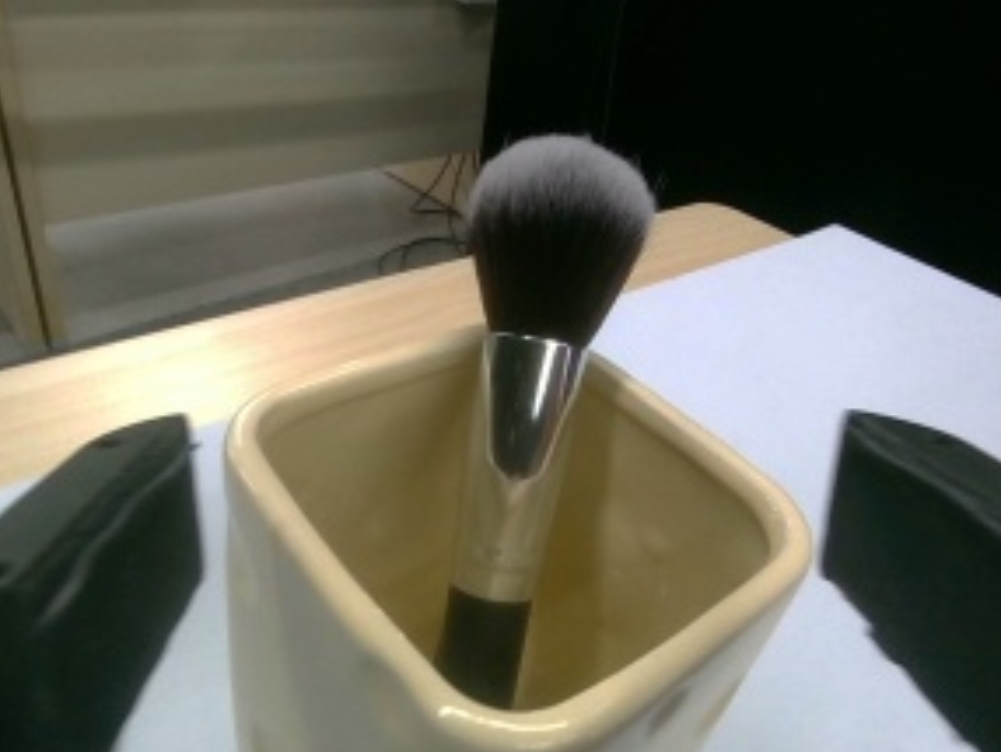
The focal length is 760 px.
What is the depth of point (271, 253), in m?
1.769
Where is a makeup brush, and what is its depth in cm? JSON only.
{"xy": [558, 201], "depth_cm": 13.4}
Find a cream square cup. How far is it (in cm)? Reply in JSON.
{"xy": [677, 550], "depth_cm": 15.3}
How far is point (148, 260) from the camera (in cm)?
158.9
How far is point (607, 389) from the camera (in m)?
0.157
